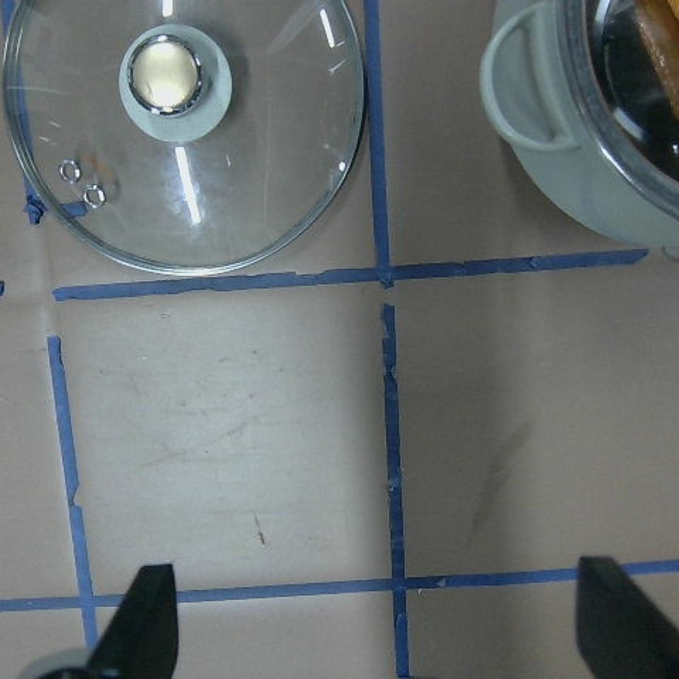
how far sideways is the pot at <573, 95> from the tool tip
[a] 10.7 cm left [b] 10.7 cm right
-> b
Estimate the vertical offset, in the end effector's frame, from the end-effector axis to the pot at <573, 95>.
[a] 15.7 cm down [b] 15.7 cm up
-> b
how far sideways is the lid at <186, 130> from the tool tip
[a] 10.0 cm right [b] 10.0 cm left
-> b
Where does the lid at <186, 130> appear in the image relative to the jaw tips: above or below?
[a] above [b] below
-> a
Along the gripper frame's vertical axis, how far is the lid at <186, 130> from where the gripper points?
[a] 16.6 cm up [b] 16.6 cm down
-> a
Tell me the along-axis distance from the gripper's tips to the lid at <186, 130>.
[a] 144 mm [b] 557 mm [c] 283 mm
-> c
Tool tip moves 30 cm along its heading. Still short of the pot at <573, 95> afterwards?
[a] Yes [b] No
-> b
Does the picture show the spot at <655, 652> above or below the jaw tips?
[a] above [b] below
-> b
